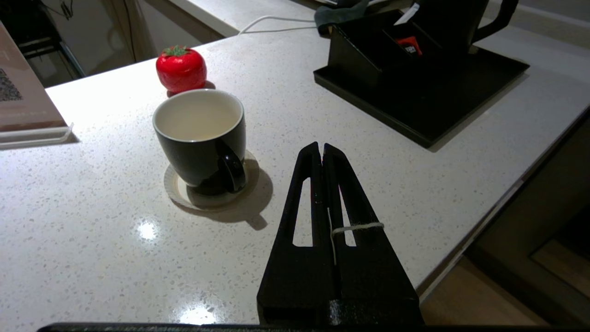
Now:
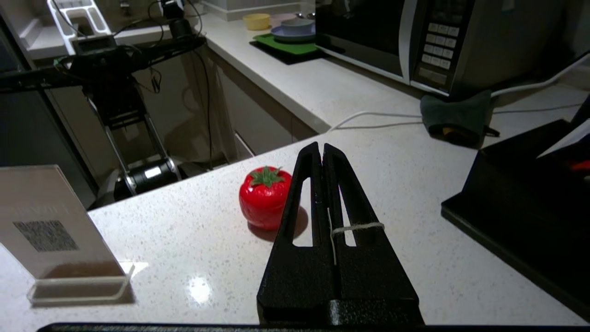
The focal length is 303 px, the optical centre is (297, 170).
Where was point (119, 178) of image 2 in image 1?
hidden
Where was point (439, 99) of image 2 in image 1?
[329, 7]
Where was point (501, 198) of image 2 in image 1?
[347, 59]
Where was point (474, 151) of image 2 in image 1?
hidden
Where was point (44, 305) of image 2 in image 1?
out of view
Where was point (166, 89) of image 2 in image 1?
[81, 20]
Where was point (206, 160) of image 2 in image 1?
hidden
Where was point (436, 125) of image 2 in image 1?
[323, 25]
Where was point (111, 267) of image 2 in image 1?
[54, 117]
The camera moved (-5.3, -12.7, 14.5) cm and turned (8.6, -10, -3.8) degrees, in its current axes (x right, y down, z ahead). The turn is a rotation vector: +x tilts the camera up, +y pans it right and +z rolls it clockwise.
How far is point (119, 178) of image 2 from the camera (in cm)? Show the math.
Match in image 1: hidden, so can't triangulate
Depth by eye ≈ 142.6 cm
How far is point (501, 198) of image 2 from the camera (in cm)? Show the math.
Match in image 1: (347, 59)
Lens distortion: small
With the camera's turn undone = (347, 59) rotated by (-8.6, 10, 3.8) degrees = (406, 110)
Shift in x = 406 - 501 = -95 px
Pixels from centre = 406 - 297 = 109 px
Depth = (focal length × move right - pixels from centre × move ahead) / shift = (303 × (-5.3) - 109 × 14.5) / (-95) = (-1605.9 - 1580.5) / (-95) = -3186.4 / (-95) = 33.5 cm
